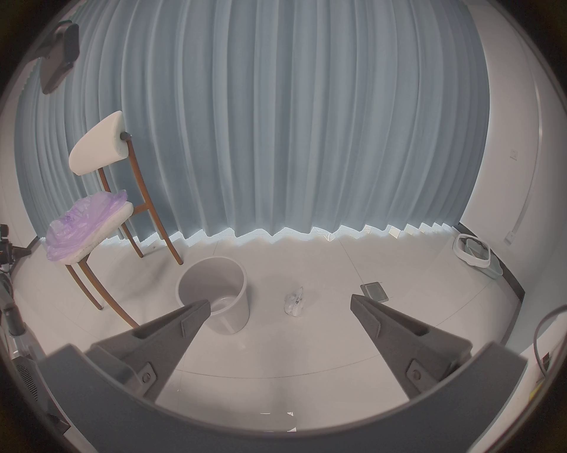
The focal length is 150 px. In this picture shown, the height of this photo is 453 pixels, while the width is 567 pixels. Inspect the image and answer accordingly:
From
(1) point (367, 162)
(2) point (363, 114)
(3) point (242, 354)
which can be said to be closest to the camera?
(3) point (242, 354)

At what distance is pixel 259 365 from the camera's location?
1.339 ft

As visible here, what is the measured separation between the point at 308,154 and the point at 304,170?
8.9cm

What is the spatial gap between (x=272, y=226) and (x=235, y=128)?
56.8cm

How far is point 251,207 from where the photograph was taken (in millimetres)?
904

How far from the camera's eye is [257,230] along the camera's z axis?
1.05 meters

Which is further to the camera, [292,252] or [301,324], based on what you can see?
[292,252]

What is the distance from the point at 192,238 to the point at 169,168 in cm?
48.1

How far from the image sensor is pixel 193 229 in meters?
0.93

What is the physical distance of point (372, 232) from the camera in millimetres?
1031

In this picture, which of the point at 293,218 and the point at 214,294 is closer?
the point at 214,294

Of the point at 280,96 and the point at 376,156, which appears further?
the point at 376,156

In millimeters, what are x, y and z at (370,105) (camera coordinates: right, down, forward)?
(461, -645, 604)

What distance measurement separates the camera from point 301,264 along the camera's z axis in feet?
2.63

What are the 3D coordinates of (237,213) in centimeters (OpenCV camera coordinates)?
(-25.7, -8.2, 85.1)

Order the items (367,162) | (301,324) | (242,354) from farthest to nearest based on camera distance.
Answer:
1. (367,162)
2. (301,324)
3. (242,354)

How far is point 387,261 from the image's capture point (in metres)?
0.79

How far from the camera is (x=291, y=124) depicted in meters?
0.68

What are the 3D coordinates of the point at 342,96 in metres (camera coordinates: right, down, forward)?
(0.287, -0.632, 0.570)

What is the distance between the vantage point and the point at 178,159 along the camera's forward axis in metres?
0.69

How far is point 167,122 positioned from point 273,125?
0.55 metres

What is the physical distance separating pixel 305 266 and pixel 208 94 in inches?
39.42

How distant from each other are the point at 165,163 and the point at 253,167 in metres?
0.48
